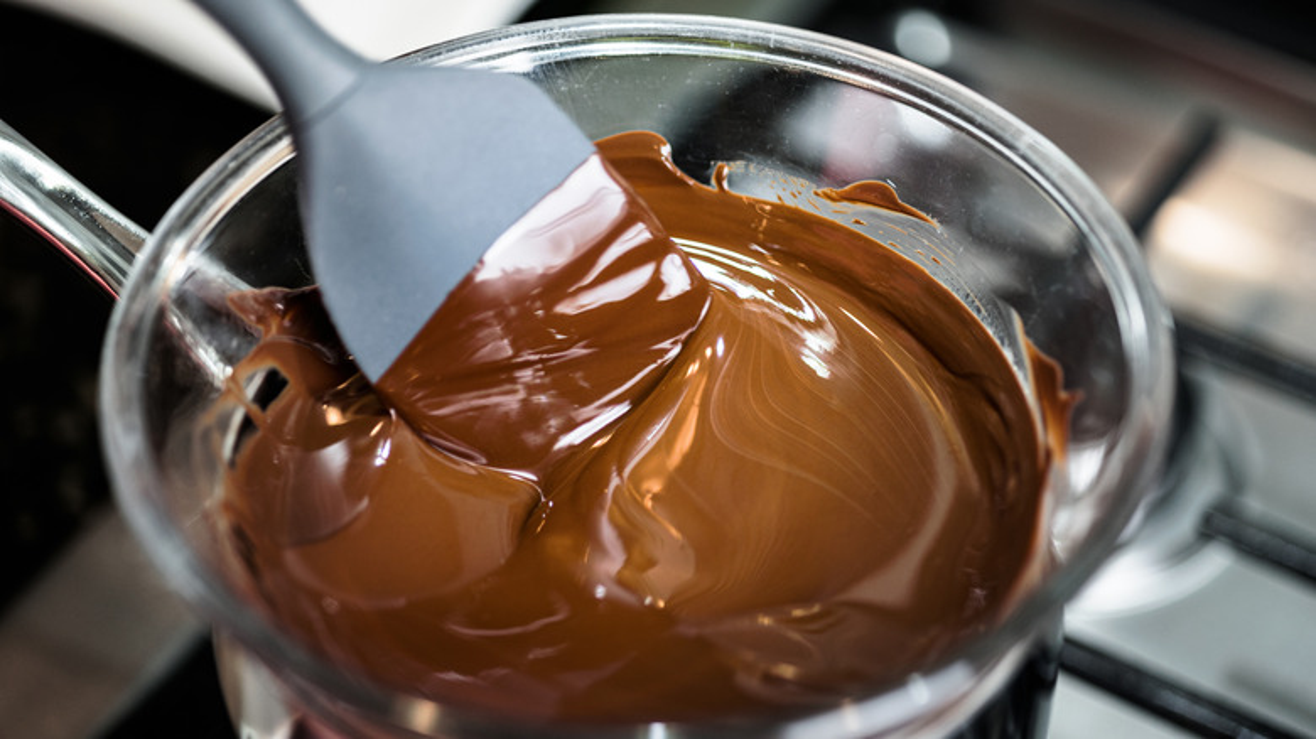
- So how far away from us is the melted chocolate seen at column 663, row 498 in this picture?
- 36.3cm
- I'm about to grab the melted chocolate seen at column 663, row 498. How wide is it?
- 14.0cm
